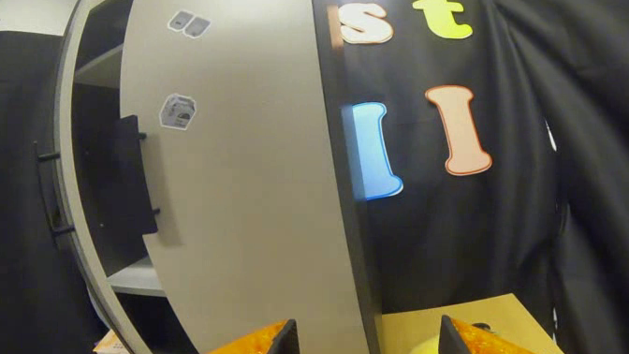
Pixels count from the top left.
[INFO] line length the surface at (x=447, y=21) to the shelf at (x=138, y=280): 1272 millimetres
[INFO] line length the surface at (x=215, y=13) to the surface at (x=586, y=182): 926 millimetres
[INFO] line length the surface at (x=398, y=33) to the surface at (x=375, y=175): 564 millimetres
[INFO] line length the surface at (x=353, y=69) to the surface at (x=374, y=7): 335 millimetres
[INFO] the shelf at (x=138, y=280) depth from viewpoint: 498 millimetres
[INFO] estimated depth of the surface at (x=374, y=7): 880 millimetres
